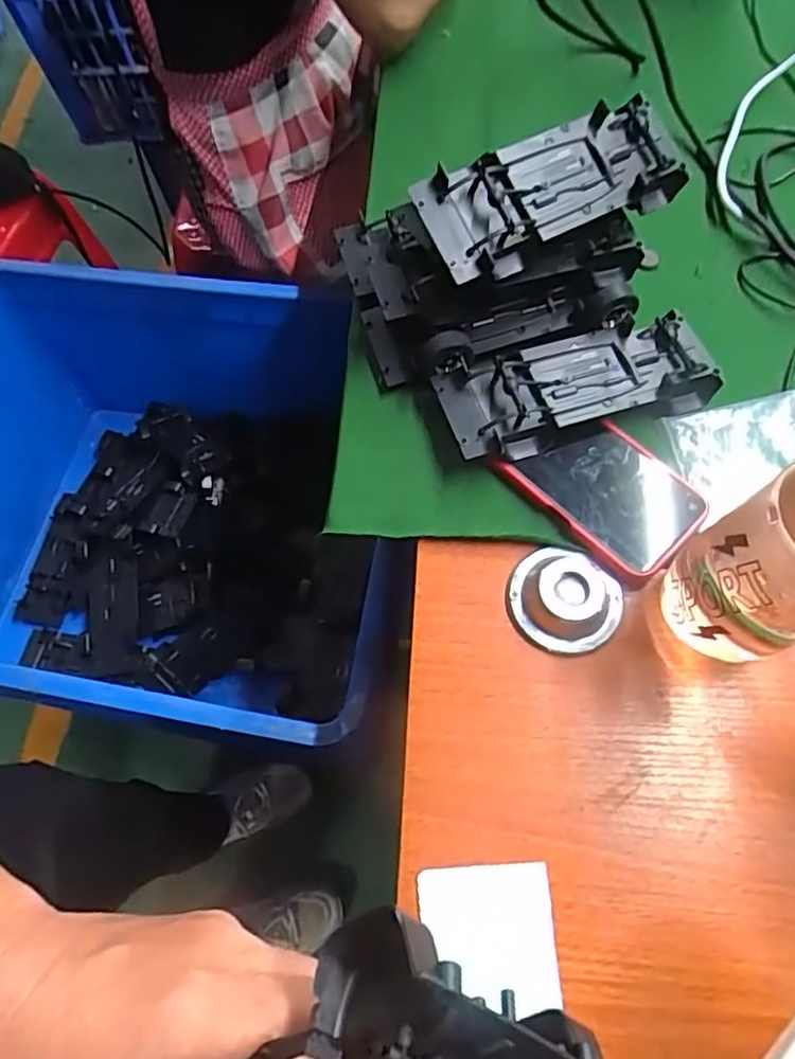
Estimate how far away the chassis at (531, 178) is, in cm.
43.5
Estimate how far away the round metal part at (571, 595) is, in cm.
40.6
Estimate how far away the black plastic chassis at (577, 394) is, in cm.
45.0
